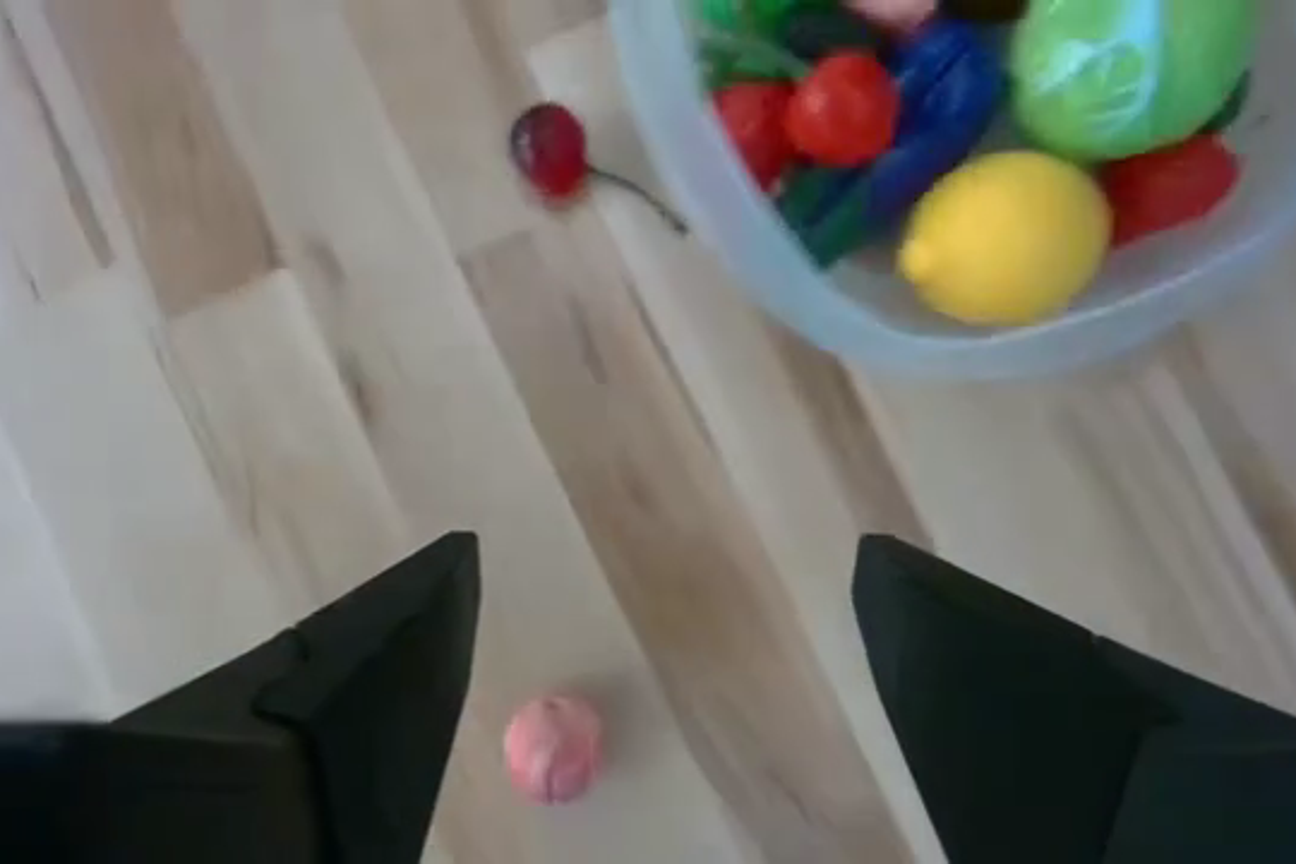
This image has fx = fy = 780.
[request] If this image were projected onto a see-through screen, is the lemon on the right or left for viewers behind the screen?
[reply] left
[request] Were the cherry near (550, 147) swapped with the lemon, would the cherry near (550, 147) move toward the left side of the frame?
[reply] no
